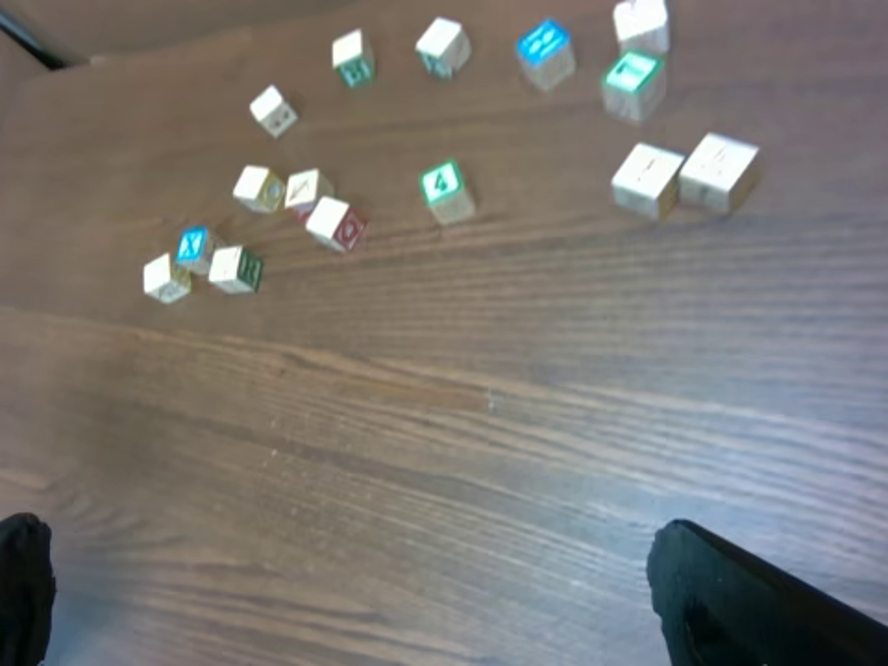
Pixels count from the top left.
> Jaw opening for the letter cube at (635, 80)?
My estimate is 1.7 inches.
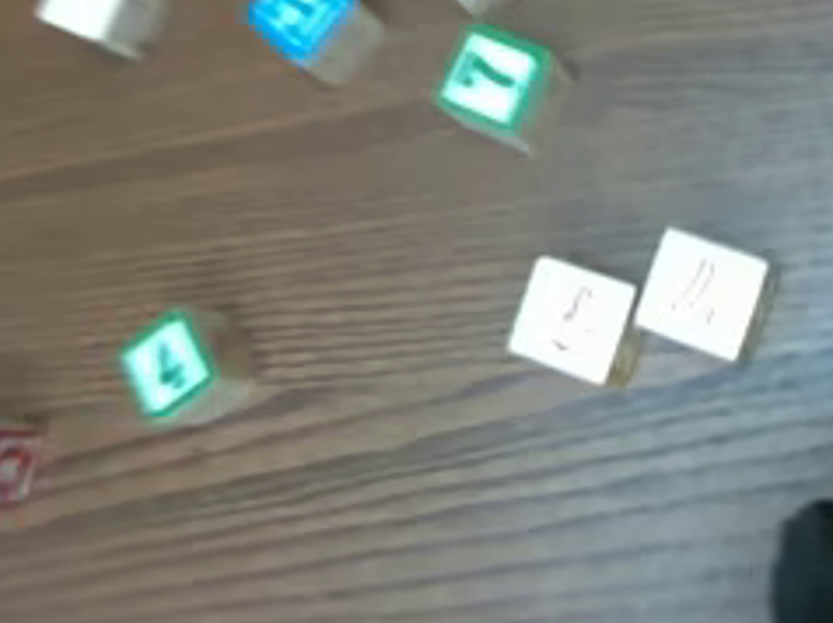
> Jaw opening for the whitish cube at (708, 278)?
My estimate is 1.2 inches.
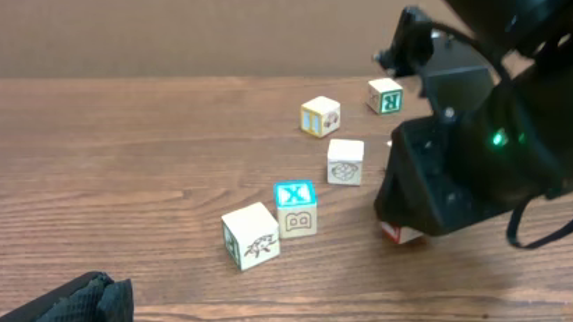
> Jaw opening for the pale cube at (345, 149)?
My estimate is 1.2 inches.
